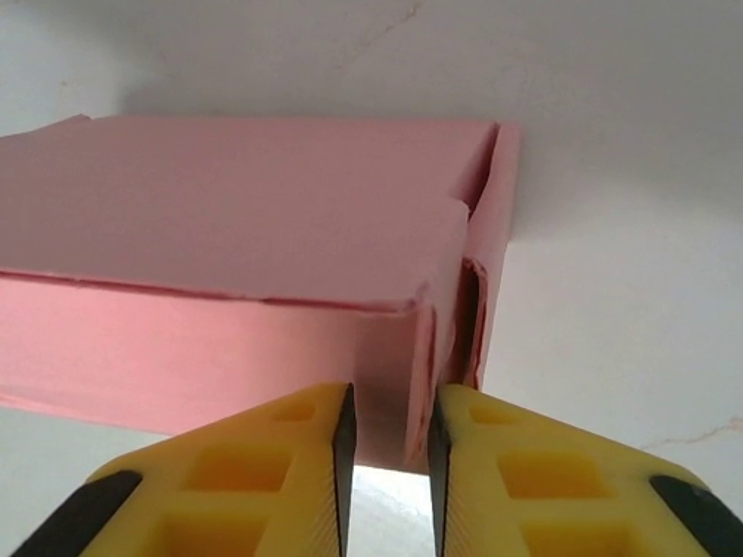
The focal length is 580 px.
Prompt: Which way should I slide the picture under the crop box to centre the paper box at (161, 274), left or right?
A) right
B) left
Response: A

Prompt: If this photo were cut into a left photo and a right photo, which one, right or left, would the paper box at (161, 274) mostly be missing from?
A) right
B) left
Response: A

